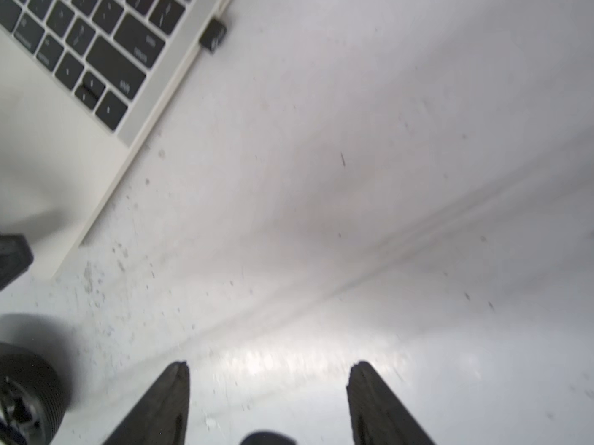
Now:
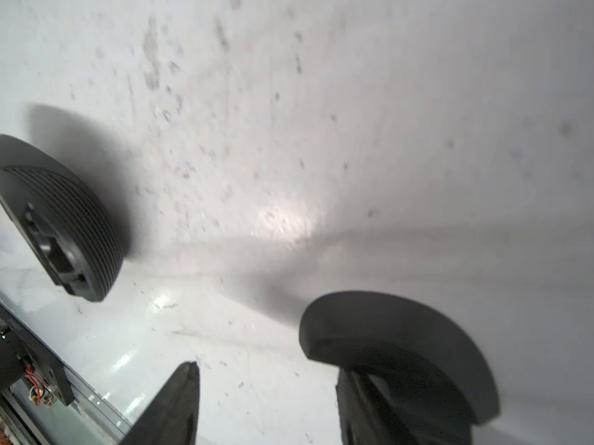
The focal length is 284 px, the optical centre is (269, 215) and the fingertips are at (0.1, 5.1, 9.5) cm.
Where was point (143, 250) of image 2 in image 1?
[81, 396]
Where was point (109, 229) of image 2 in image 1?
[57, 384]
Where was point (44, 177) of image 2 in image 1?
[14, 361]
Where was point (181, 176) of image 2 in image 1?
[106, 335]
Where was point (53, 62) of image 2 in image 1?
[25, 287]
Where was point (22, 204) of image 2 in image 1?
[1, 378]
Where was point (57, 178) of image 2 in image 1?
[23, 359]
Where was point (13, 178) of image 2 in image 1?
out of view
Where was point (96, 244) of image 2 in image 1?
[50, 394]
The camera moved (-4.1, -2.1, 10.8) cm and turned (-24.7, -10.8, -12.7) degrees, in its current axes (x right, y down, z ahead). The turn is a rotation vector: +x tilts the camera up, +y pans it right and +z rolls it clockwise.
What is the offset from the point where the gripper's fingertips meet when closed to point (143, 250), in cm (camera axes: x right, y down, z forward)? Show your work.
Same point in image 1: (81, 396)
Lens distortion: small, but non-square pixels can throw off triangulation
Depth ≈ 13.5 cm
Right of the camera = (x - centre x) * depth / focal length = (143 - 269) * 13.5 / 284 = -6.0 cm
Down from the camera = (y - centre y) * depth / focal length = (250 - 215) * 13.5 / 284 = 1.7 cm
From the fingertips = (right, down, depth) - fingertips = (-6.0, 1.7, 13.5) - (0.1, 5.1, 9.5) = (-6.1, -3.4, 4.0) cm
Would closing now pinch that exact spot? no
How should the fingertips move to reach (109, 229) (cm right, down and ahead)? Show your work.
Same point in image 1: (57, 384)
Lens distortion: small, but non-square pixels can throw off triangulation
Depth ≈ 12.3 cm
Right of the camera = (x - centre x) * depth / focal length = (109 - 269) * 12.3 / 284 = -6.9 cm
Down from the camera = (y - centre y) * depth / focal length = (229 - 215) * 12.3 / 284 = 0.6 cm
From the fingertips = (right, down, depth) - fingertips = (-6.9, 0.6, 12.3) - (0.1, 5.1, 9.5) = (-7.0, -4.5, 2.8) cm
Would closing now pinch that exact spot? no
